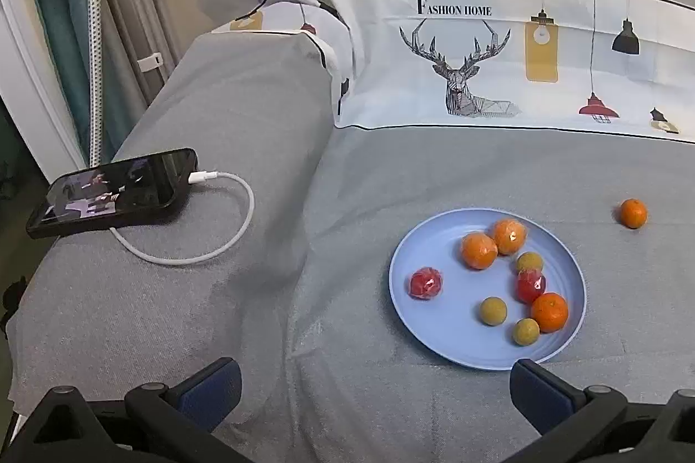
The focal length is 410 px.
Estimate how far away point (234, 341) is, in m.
0.281
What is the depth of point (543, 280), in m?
0.385
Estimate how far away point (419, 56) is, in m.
0.644
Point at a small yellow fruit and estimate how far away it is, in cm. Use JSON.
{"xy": [527, 331], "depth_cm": 35.3}
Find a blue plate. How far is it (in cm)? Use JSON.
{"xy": [447, 323], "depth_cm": 38.5}
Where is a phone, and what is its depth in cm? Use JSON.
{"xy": [139, 191], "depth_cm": 27.5}
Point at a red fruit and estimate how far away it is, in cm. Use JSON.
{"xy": [530, 281], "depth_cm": 38.3}
